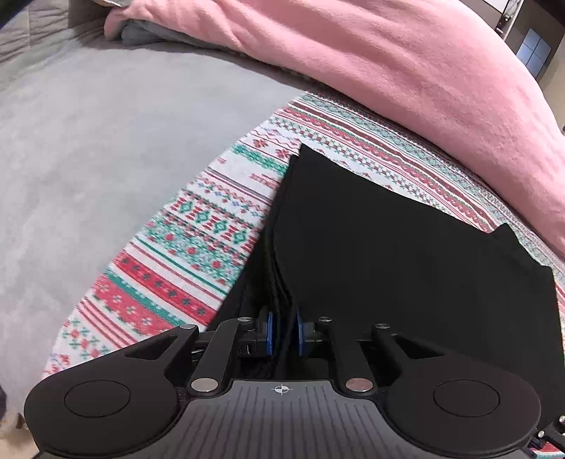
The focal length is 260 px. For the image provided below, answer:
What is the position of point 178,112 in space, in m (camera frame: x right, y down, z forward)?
(-0.129, -0.164, 0.281)

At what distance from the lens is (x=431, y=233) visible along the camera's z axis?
0.223 metres

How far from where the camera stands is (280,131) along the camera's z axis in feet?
0.965

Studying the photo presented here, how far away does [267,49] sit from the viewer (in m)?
0.363

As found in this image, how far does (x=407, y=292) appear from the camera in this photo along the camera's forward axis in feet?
0.605

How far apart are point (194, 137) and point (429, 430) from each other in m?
0.298

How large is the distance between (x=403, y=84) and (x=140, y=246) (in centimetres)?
41.4

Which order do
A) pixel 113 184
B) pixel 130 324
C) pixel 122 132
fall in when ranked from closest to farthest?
1. pixel 130 324
2. pixel 113 184
3. pixel 122 132

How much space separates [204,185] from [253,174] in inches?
1.90

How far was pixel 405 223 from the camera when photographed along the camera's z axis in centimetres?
22.2

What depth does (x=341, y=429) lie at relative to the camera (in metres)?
0.045

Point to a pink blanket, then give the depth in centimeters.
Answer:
(406,71), 31.2 centimeters

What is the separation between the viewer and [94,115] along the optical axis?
0.835ft

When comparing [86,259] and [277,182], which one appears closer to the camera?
[86,259]

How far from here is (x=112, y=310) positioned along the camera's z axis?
5.92 inches

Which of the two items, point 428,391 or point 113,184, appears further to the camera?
point 113,184

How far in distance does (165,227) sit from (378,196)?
0.627 ft

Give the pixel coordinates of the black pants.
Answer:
[388, 240]

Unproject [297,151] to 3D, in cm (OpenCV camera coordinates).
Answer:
(1.7, -10.1, 27.8)

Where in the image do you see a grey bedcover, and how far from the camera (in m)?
[106, 134], 0.239 m
